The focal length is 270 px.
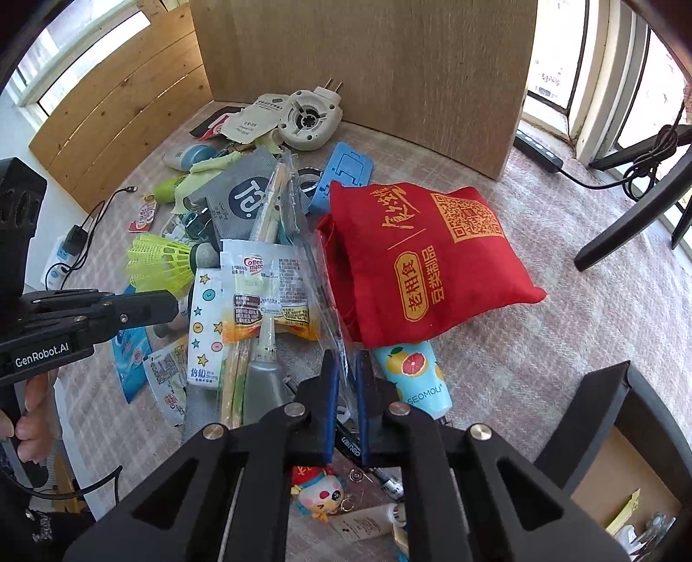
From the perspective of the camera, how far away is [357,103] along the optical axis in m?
0.22

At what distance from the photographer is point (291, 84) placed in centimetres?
25.3

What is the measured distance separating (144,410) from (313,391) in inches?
7.92

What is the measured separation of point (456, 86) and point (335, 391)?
8.49 inches

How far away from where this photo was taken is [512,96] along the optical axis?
121 mm

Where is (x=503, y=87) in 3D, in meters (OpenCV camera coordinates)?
(0.108, -0.139, 0.120)

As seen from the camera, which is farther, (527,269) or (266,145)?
(266,145)

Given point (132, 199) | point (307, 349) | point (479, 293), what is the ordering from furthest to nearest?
point (132, 199) → point (307, 349) → point (479, 293)

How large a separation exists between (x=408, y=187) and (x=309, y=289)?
82 millimetres

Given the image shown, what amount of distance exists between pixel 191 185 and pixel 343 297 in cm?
22.8

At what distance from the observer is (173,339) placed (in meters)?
0.19

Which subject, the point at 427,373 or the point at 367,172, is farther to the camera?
the point at 367,172

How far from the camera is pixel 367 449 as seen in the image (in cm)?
6.8

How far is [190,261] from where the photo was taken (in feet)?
0.57

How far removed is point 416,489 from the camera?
0.05 metres

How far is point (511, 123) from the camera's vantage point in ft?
0.45

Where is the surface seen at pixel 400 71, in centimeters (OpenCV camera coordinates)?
(4.5, -18.1, 16.4)
